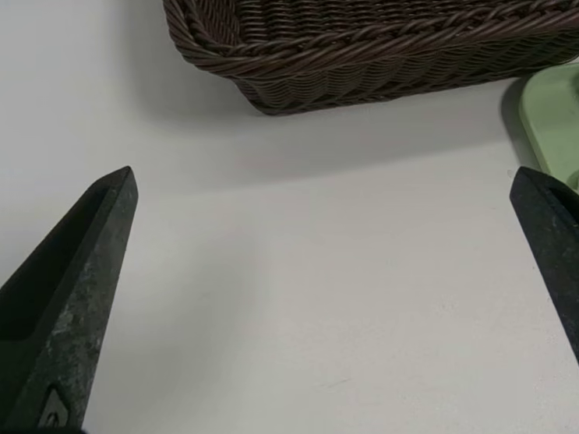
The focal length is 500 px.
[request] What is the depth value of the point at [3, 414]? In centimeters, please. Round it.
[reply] 6 cm
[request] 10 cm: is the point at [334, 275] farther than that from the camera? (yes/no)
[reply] Yes
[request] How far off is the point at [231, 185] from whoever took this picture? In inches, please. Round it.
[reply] 13 in
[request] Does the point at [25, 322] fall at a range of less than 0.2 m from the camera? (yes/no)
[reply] Yes
